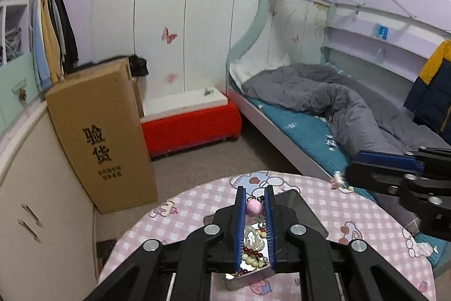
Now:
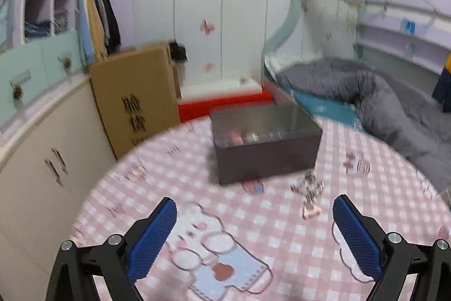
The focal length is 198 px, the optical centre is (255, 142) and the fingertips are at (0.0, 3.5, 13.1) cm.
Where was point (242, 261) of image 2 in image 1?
out of view
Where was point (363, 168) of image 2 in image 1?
[356, 237]
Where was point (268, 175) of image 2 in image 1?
[273, 274]
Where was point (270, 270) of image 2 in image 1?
out of view
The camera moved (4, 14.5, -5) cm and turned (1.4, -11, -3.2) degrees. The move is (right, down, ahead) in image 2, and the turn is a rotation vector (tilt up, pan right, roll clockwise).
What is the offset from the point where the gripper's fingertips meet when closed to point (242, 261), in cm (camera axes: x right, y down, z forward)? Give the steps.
Match in image 1: out of view, so can't triangulate
Depth ≈ 17.2 cm
Right of the camera ≈ -1.3 cm
Down from the camera ≈ 11.9 cm
Offset = (right, down, depth) - fingertips = (-1.3, 11.9, 17.2) - (0.0, 3.5, 13.1) = (-1.3, 8.4, 4.1) cm
Between the fingers? no
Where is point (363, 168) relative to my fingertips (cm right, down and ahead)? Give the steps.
Match in image 1: (356, 237)
Lens distortion: too large to triangulate
Depth ≈ 28.6 cm
Right of the camera ≈ 17.5 cm
Down from the camera ≈ 4.2 cm
Offset = (right, down, depth) - fingertips = (17.5, 4.2, 28.6) - (0.0, 3.5, 13.1) = (17.5, 0.7, 15.5) cm
Between the fingers? no
